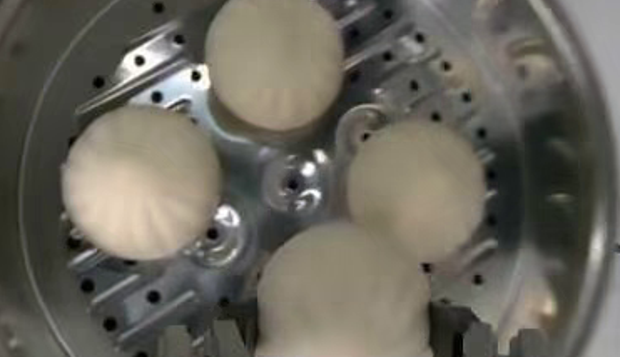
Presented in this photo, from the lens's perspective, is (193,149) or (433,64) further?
(433,64)

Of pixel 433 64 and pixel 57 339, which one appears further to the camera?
pixel 433 64

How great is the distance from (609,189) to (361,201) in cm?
11.7

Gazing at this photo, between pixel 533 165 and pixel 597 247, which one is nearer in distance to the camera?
pixel 597 247

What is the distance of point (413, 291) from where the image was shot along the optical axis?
0.225 meters

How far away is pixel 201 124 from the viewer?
30.3 cm

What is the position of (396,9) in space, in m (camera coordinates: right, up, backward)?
(0.051, 0.100, -0.322)

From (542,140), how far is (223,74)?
0.558 feet

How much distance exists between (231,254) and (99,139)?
0.298ft

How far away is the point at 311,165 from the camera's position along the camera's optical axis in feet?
1.003

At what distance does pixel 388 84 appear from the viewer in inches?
12.56

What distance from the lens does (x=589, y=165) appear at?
0.835ft

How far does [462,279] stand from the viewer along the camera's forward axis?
30.4cm

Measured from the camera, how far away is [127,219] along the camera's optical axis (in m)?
0.247

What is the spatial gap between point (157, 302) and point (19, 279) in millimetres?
66

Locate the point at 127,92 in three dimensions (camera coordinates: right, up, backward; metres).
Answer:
(-0.100, 0.047, -0.302)

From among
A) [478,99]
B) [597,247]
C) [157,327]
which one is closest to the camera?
[597,247]

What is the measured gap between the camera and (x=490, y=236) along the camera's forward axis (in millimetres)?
308

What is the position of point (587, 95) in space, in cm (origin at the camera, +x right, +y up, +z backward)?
(13.2, 3.9, -25.8)

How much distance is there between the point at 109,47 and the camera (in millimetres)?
302

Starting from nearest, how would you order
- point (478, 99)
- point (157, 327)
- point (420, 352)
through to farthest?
1. point (420, 352)
2. point (157, 327)
3. point (478, 99)

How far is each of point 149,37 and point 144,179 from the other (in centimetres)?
10.2

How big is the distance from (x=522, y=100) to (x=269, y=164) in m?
0.142
